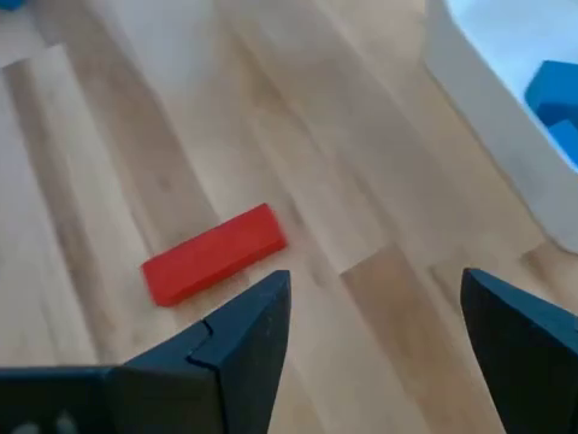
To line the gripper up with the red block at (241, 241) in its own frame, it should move 6.7 centimetres to the left and 3.1 centimetres down.
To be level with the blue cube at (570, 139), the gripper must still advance 11.9 centimetres.
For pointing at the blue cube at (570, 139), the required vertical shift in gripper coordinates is up.
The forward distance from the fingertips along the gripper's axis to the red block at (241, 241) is 9.9 centimetres.
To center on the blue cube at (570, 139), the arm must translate right.
